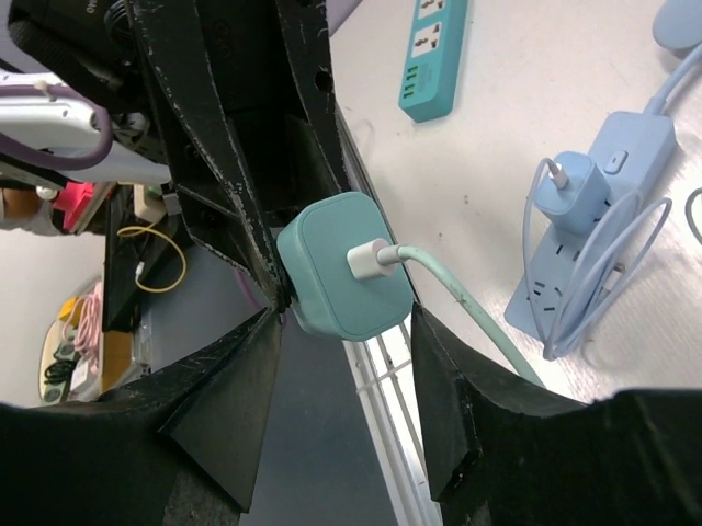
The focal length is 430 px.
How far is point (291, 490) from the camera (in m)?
0.45
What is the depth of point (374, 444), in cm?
39.7
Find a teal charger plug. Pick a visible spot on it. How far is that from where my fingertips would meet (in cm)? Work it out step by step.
Where the fingertips would meet: at (344, 314), depth ≈ 14.9 cm
Teal charger plug: at (337, 306), depth ≈ 12.1 cm
Forward = object depth - fingertip depth = 12.1 - 14.9 = -2.8 cm
Right of the fingertips ≈ -0.1 cm
Down from the fingertips ≈ -0.6 cm
Straight-line distance = √(forward² + right² + down²) = √((-2.8)² + (-0.1)² + (-0.6)²) = 2.9 cm
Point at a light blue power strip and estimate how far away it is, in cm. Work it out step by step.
Position in the image: (430, 73)
Edge pixels: (407, 55), (458, 63)
Size in the image = √((458 - 407)² + (63 - 55)²) = 52 px
True size ≈ 5.6 cm
Distance from the camera = focal length · true size / size in the image = 430 · 5.6 / 52 = 46.3 cm
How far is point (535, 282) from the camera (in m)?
0.31
